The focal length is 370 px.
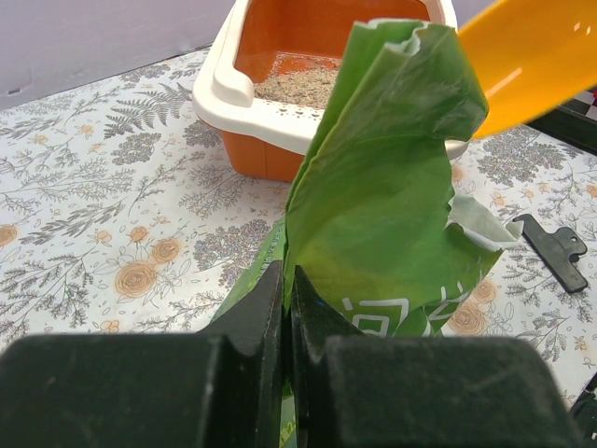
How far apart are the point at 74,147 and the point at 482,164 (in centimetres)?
54.7

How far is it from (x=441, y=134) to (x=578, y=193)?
454mm

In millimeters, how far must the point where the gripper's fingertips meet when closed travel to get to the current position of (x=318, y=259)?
15

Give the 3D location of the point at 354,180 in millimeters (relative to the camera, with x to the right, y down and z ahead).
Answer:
(24, -18, 137)

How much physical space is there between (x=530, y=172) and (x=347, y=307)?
0.47 meters

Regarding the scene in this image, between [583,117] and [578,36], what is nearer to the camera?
[578,36]

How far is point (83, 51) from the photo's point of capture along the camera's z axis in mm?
562

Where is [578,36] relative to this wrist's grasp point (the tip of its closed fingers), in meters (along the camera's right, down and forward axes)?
(0.139, -0.109, 0.024)

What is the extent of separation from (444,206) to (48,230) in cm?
40.7

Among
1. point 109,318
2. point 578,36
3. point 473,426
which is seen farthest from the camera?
point 109,318

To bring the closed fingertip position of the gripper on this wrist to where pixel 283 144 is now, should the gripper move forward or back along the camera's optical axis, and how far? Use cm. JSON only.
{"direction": "forward", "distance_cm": 19.4}

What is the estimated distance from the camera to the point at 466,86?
11.9 cm

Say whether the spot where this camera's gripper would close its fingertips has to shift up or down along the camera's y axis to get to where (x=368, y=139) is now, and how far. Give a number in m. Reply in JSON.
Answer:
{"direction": "up", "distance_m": 0.048}

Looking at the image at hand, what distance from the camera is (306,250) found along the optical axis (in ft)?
0.47

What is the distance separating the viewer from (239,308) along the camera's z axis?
0.311ft

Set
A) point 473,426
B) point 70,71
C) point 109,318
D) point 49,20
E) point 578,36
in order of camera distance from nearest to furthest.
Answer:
point 473,426, point 578,36, point 109,318, point 49,20, point 70,71

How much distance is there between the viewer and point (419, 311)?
0.16 m

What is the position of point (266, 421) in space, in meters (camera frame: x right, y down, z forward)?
(-0.005, 0.035, 0.066)

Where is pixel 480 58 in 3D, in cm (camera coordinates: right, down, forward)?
(9.6, -8.6, 18.4)

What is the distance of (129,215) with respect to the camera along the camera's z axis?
41.2 cm

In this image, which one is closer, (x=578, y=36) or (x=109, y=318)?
(x=578, y=36)

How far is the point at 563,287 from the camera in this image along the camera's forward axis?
1.255 feet

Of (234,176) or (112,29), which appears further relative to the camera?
(112,29)

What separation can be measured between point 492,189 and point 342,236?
1.335 ft

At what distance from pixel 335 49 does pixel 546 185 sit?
1.279ft

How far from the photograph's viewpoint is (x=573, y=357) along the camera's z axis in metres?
0.34

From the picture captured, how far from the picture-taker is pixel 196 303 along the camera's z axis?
35.1 cm
